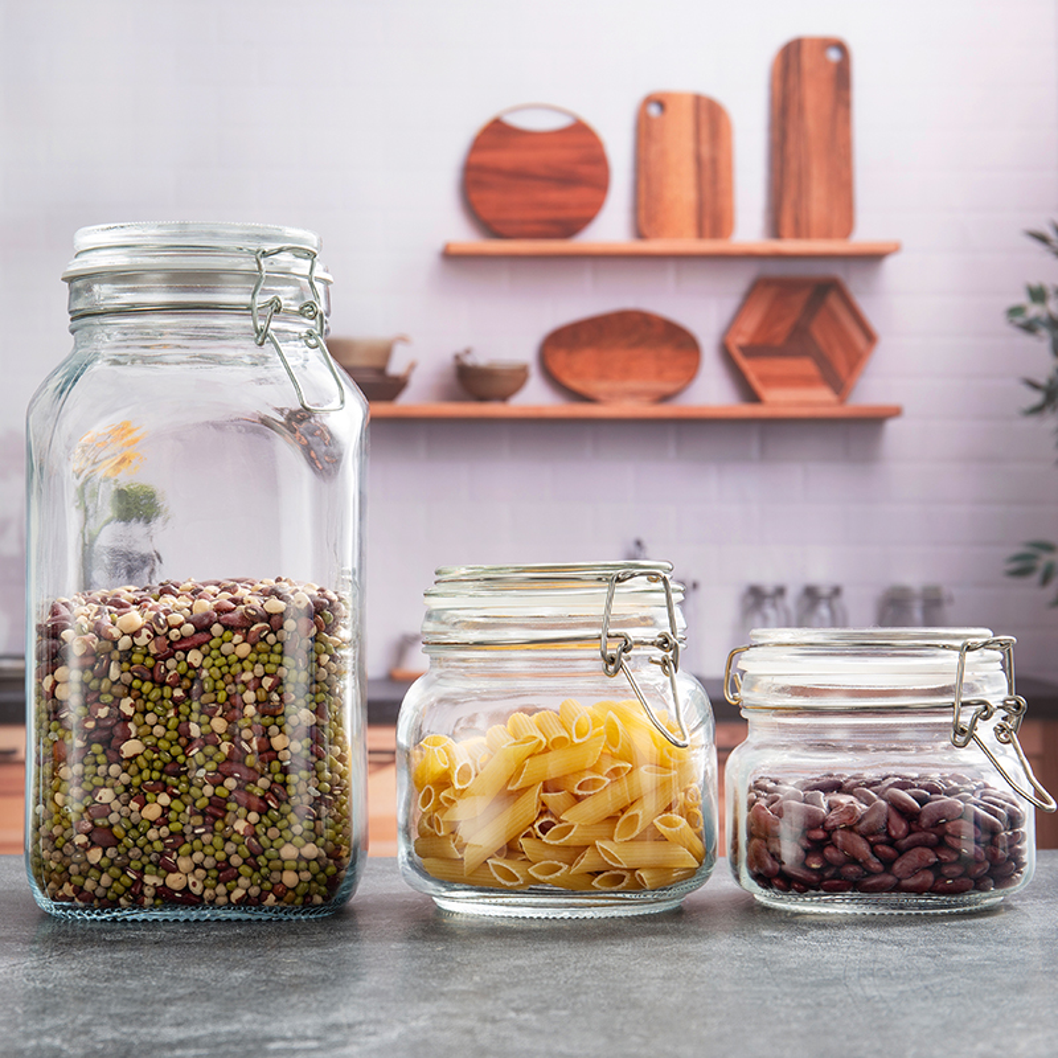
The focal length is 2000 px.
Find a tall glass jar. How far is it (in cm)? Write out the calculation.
Position in the image: (196, 583)
Edges: (191, 917), (196, 229)
Apparent span = sqrt((196 - 191)^2 + (917 - 229)^2) = 688 px
True span: about 23.4 cm
Depth = focal length * true span / apparent span = 2000 * 23.4 / 688 = 68.0 cm
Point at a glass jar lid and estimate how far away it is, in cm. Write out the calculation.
Position in the image: (210, 282)
Edges: (76, 253), (327, 308)
Apparent span = sqrt((327 - 76)^2 + (308 - 253)^2) = 257 px
True span: about 8.9 cm
Depth = focal length * true span / apparent span = 2000 * 8.9 / 257 = 69.3 cm
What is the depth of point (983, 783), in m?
0.669
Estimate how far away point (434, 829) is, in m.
0.667
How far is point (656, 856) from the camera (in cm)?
66.0
